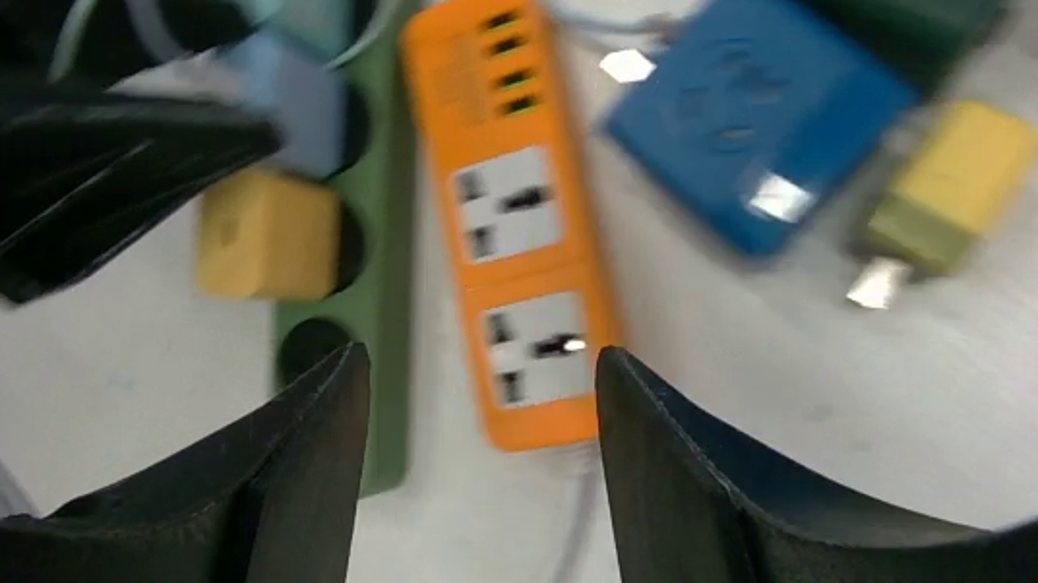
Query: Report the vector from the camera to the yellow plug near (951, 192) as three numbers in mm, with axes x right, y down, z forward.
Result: [122, -21, 199]
